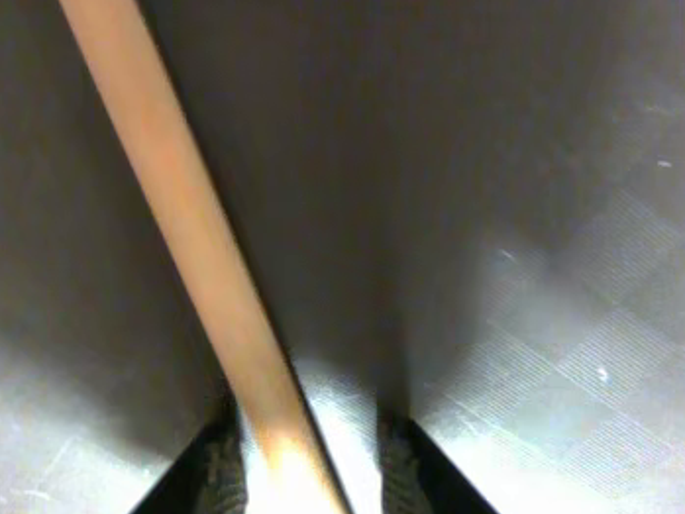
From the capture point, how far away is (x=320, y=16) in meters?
0.073

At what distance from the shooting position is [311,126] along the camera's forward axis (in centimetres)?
7.8

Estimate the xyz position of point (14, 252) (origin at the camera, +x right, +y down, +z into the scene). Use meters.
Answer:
(-0.043, -0.001, 0.082)

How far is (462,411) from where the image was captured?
9.6 centimetres

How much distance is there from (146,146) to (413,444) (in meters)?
0.051

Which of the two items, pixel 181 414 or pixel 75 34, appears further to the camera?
pixel 181 414

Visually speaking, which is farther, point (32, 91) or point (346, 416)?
point (346, 416)

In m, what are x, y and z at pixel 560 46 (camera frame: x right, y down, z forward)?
(0.026, -0.025, 0.076)

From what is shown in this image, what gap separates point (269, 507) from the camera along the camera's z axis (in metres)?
0.100

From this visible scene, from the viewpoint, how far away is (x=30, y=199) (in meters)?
0.079

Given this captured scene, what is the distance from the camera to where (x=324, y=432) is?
9.6 cm

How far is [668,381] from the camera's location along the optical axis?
3.80 inches

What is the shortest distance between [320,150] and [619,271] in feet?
0.144

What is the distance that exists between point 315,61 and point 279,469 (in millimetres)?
58

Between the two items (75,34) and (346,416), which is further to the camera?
(346,416)

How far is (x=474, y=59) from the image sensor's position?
0.076 meters

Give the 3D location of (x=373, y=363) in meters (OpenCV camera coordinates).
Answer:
(0.004, 0.015, 0.092)

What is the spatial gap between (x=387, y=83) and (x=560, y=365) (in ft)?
0.158

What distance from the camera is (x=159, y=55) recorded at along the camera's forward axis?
0.237 ft

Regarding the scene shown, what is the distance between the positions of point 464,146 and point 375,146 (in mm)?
11

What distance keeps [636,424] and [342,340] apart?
4.7 cm
